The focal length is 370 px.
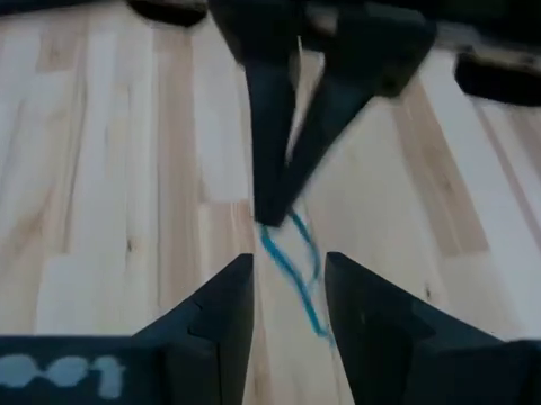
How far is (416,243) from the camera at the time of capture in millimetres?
284

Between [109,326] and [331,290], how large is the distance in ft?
0.749

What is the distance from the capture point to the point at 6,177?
33.5 centimetres

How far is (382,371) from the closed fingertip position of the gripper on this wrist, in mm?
44

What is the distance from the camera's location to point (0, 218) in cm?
31.4

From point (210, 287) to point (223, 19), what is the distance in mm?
93

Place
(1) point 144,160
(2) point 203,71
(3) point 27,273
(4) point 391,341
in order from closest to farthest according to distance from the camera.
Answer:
(4) point 391,341
(3) point 27,273
(1) point 144,160
(2) point 203,71

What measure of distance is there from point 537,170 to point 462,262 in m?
0.111

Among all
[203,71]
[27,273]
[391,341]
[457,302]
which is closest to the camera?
[391,341]

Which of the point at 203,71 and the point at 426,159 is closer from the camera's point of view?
the point at 426,159

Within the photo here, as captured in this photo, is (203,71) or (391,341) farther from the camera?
(203,71)

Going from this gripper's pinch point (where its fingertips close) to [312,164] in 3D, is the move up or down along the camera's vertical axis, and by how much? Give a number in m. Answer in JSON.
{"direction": "up", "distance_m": 0.033}

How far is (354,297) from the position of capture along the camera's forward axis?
82 millimetres

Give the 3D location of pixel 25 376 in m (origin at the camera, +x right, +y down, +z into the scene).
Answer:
(-0.024, 0.017, 0.034)

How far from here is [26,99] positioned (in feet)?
1.245

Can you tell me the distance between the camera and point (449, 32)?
119mm

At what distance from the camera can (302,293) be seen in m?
0.271

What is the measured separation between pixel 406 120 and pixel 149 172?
0.239m

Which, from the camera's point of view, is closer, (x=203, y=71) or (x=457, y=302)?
(x=457, y=302)

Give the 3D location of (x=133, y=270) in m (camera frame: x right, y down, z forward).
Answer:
(-0.109, 0.054, 0.286)

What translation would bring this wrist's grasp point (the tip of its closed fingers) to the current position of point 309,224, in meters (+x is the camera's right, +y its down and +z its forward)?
(0.024, -0.002, 0.187)

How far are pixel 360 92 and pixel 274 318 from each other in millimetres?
189

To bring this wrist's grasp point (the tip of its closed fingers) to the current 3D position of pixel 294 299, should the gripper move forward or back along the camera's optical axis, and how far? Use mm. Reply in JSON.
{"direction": "forward", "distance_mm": 160}

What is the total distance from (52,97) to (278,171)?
0.358 meters

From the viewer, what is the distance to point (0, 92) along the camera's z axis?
0.386 metres

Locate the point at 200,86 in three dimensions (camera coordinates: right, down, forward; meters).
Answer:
(-0.073, -0.119, 0.373)

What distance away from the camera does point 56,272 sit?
28.8 centimetres
